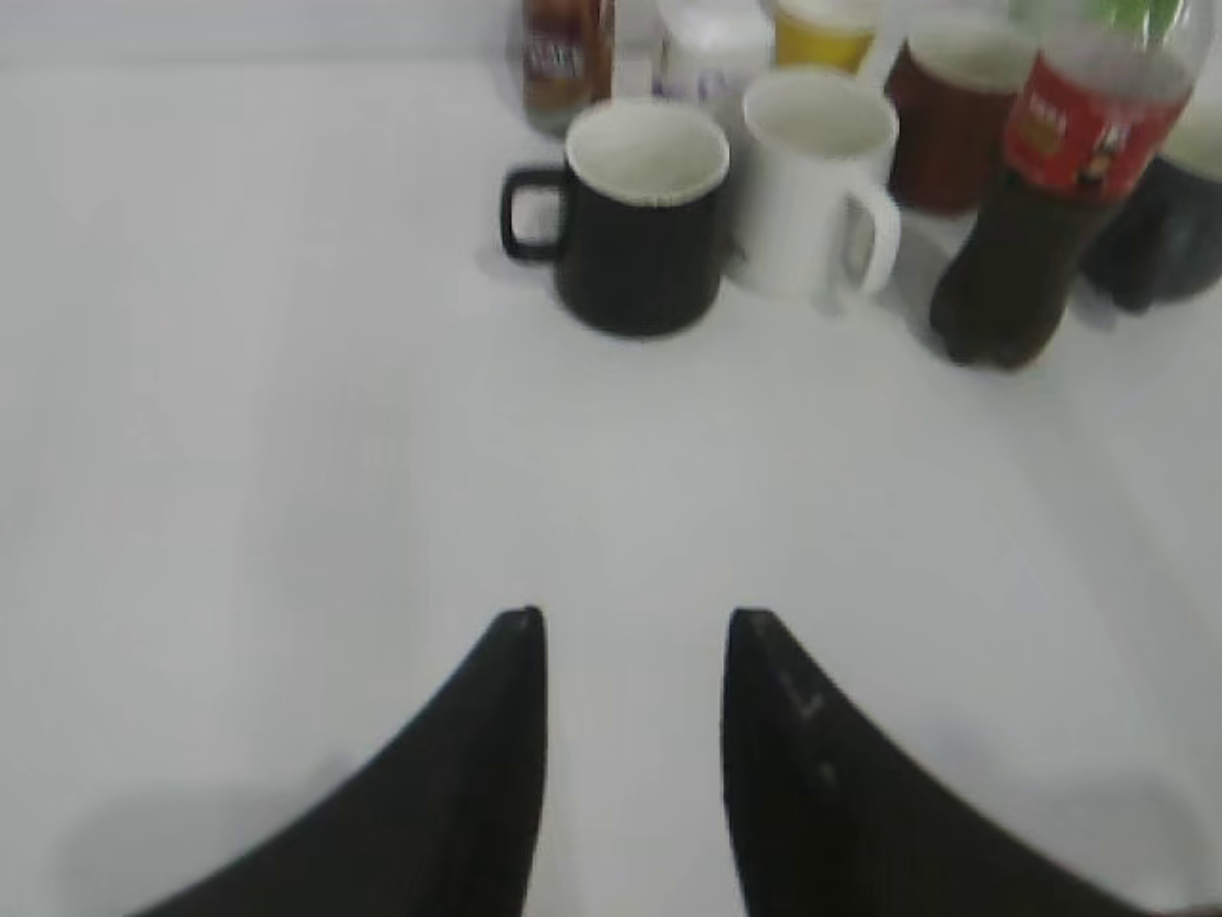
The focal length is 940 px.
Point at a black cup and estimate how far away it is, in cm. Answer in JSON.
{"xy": [638, 253], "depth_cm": 44.4}
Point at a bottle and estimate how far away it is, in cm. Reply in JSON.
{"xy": [1117, 65], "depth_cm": 37.3}
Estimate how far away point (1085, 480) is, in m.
0.44
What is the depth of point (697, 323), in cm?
49.4
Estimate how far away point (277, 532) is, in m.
0.40
